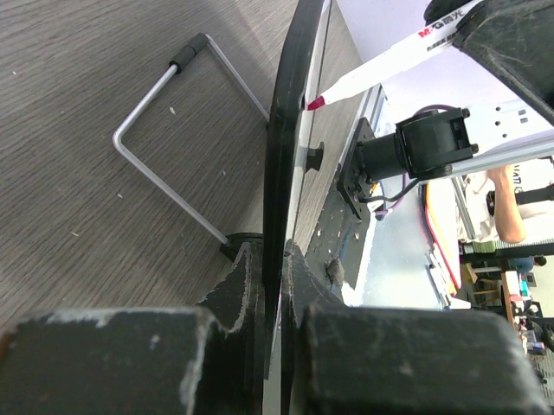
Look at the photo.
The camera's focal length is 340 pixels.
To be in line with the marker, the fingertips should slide 5 centimetres right.
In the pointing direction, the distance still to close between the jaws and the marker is 4 centimetres.
